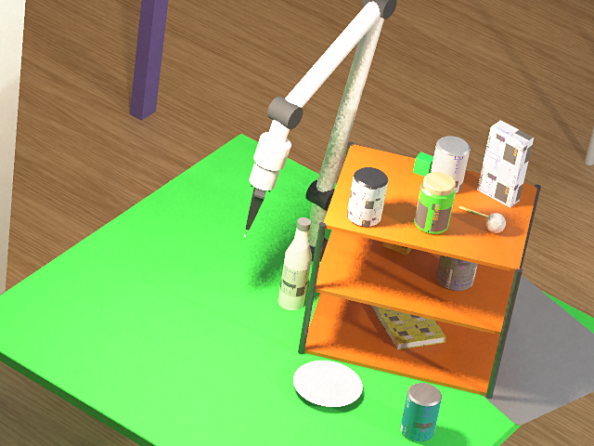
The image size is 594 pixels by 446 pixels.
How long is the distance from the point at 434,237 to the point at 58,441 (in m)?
1.266

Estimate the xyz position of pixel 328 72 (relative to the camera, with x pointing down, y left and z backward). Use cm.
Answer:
(-32.4, -6.7, -502.4)

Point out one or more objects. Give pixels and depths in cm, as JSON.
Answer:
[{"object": "can", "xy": [420, 412], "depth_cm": 491.4}, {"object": "jar", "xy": [435, 203], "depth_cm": 491.0}]

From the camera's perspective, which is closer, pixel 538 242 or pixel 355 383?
pixel 355 383

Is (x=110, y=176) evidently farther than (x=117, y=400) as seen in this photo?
Yes

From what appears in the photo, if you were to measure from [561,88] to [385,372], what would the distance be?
2386 mm

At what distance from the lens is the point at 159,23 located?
21.970 ft

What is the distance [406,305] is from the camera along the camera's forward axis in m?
5.042

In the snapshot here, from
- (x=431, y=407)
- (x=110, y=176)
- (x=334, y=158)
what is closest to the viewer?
(x=431, y=407)

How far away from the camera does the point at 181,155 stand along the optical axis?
22.157 feet

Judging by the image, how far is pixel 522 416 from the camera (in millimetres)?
5077

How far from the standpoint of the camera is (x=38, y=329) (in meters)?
5.104

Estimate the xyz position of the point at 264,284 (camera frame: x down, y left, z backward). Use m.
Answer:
(0.142, 0.074, -5.335)

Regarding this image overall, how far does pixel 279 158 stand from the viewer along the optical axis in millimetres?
4999

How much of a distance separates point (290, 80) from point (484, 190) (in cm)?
211.9

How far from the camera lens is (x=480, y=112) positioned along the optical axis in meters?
7.140

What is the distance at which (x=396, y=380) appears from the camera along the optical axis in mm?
5123

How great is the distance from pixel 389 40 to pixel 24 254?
166.1cm
